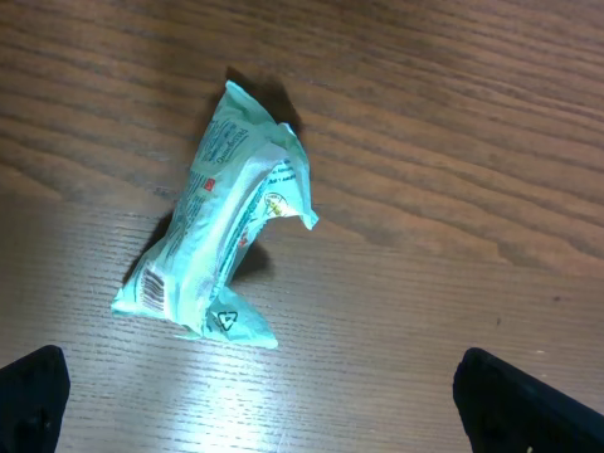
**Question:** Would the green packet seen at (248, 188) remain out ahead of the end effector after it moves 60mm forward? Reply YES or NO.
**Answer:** YES

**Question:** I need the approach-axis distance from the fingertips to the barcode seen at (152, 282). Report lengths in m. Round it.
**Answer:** 0.08m

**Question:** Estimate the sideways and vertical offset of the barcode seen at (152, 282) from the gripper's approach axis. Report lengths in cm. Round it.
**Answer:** left: 5cm, down: 3cm

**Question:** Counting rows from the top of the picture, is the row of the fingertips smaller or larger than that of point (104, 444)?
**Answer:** smaller

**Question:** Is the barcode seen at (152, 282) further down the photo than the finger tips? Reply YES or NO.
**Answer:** NO

